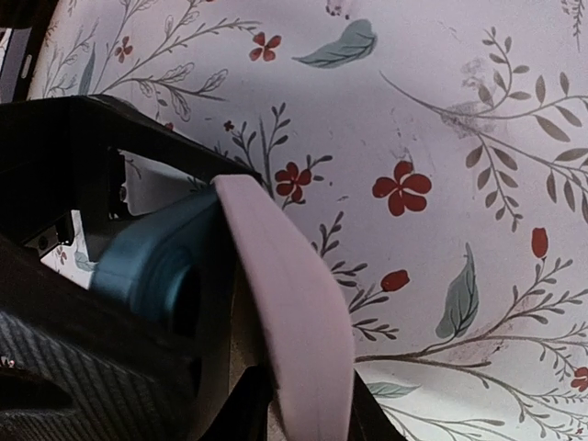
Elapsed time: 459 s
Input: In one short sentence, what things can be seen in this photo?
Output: There are black gripper parts, a blue rounded object, a pale pink object and a patterned surface.
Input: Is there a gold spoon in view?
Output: No, there isn't.
Input: If you measured from the camera, how much farther would the point at (192, 108) be than the point at (505, 322)? I need it in mm. Roughly is fine.
Output: 31 mm
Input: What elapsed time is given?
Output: 459 s
Input: Estimate how far from the lens the point at (472, 167) is. I need it in mm. Roughly is fine.
Output: 82 mm
Input: is the point at (337, 243) more distant from the lens than the point located at (152, 263)
Output: yep
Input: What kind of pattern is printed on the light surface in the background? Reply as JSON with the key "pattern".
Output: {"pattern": "floral"}
